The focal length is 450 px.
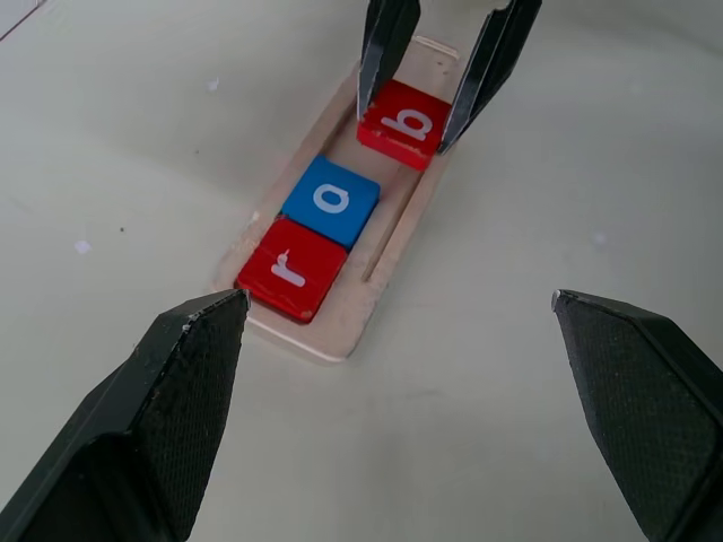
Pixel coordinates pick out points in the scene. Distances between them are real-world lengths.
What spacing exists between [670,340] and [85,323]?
178mm

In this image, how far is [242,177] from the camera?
19.2 cm

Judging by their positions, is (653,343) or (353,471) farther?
(353,471)

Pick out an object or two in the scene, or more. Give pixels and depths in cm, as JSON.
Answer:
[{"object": "wooden tray", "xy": [391, 243], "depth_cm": 18.3}]

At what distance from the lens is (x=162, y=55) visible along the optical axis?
21.5 centimetres

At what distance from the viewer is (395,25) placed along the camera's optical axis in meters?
0.161

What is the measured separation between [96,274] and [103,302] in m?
0.012

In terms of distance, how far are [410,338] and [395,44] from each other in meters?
0.111

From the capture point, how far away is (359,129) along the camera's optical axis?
16.7 cm

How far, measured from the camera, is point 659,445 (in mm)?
68

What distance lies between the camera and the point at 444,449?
0.153 metres

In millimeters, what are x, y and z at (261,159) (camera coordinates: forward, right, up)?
(196, -44, 50)

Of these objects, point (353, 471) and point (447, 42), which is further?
point (447, 42)

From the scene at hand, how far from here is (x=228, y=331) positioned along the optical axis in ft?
0.293

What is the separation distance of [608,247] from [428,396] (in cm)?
10.3

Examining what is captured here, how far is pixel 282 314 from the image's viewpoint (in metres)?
0.166

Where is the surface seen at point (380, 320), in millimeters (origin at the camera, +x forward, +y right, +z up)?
(170, 7, -18)

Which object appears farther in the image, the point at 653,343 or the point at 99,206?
the point at 99,206
